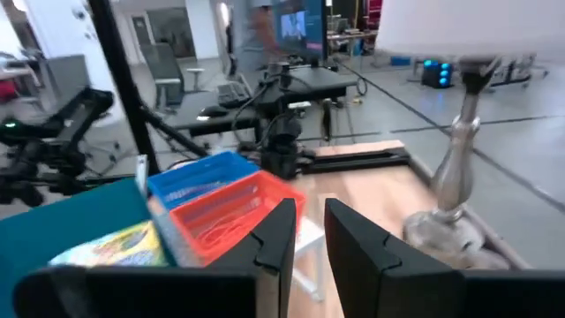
the orange basket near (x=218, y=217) left/right from fingers = 4.1 inches to the left
fingertips to the orange basket along approach axis = 10.6 inches
Aim at the orange basket image vertical direction = down
